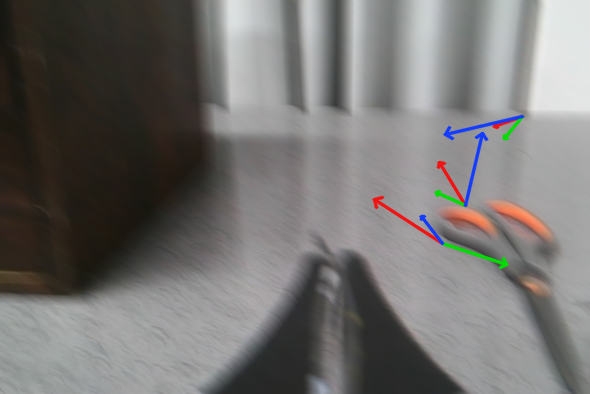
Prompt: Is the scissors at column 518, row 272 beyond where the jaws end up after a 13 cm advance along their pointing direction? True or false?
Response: true

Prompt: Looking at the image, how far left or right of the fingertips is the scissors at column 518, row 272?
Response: right 11.5 cm

